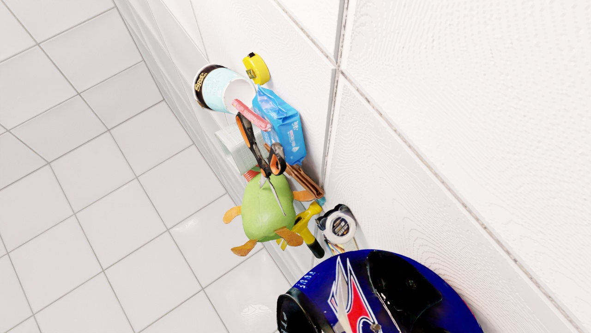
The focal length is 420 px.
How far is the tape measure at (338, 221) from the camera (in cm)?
78.6
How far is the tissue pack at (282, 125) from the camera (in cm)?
77.0
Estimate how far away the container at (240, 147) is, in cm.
96.8
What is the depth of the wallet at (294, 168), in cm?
87.1
